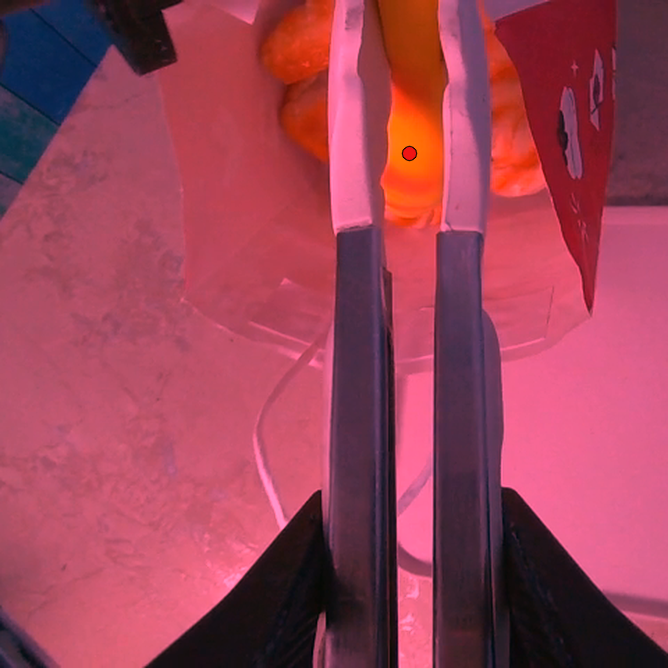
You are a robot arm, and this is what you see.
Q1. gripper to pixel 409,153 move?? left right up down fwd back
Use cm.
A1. left 0.2 cm; up 4.8 cm; forward 8.0 cm

